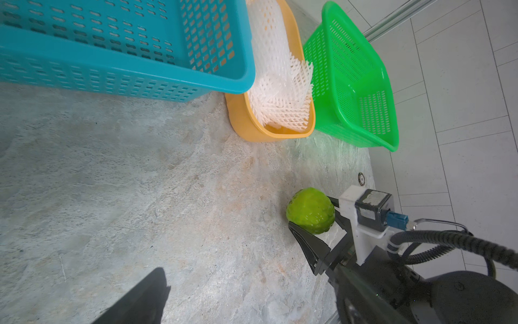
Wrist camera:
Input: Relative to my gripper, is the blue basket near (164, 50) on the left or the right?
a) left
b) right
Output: a) left
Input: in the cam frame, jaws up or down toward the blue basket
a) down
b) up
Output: b) up
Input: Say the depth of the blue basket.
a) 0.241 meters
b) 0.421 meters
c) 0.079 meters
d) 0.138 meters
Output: a) 0.241 meters
